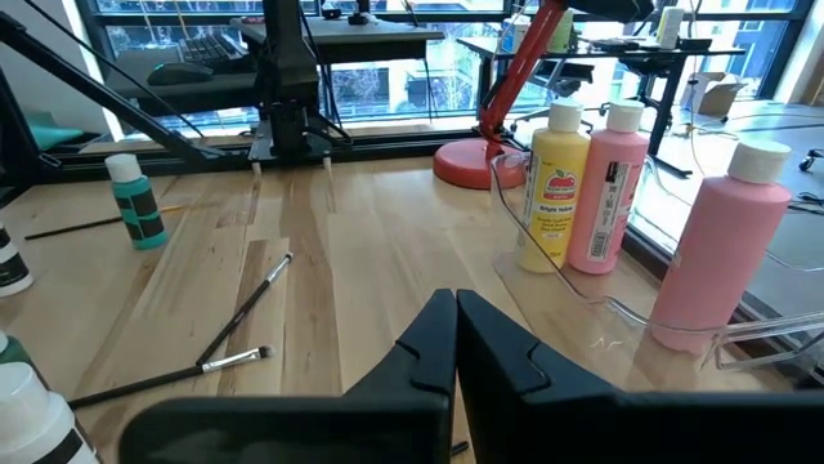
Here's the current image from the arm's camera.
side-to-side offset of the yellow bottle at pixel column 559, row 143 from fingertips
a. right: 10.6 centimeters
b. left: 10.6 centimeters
a. right: 10.6 centimeters
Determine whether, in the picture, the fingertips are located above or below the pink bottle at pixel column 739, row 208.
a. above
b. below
b. below
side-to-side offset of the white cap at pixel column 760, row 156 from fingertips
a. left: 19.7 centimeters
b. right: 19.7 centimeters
b. right: 19.7 centimeters
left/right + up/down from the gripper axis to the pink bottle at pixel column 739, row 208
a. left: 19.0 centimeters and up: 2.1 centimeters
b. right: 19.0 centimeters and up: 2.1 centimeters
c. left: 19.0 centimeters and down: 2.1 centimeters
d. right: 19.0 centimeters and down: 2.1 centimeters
d. right: 19.0 centimeters and down: 2.1 centimeters
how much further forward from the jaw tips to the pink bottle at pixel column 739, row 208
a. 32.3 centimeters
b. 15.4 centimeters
b. 15.4 centimeters
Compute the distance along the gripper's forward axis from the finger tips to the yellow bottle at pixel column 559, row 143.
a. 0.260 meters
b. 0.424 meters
a. 0.260 meters
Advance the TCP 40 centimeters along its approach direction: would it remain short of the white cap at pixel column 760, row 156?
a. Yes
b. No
b. No
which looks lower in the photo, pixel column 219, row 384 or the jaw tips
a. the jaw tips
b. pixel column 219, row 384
b. pixel column 219, row 384
